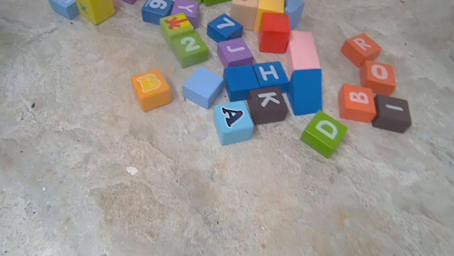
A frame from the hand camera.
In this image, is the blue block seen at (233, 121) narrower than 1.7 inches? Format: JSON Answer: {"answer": true}
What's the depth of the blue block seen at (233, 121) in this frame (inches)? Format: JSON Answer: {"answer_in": 10.1}
